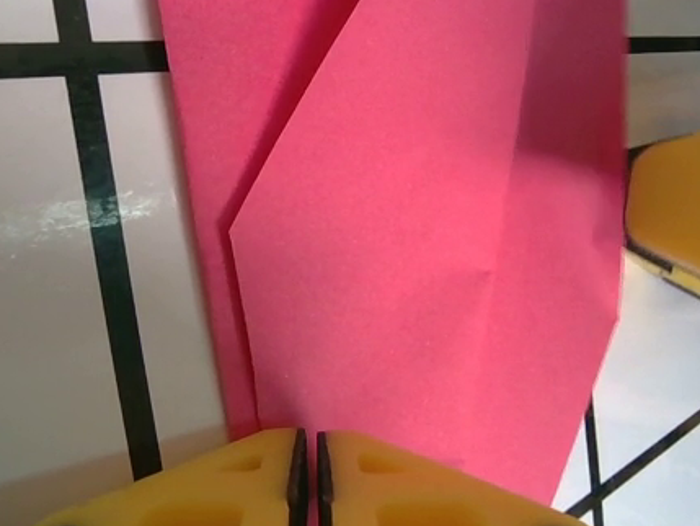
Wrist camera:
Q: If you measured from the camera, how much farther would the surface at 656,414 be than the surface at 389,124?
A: 2.7 inches
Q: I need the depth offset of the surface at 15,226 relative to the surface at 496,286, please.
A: -2.0 inches
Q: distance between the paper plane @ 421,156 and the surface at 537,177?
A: 1.3 inches
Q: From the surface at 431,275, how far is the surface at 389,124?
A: 1.0 inches
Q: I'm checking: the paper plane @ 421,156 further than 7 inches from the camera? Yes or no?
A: no
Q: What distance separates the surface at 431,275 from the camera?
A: 4.2 inches
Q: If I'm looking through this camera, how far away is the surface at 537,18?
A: 5.0 inches
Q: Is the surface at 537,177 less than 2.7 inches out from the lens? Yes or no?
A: no
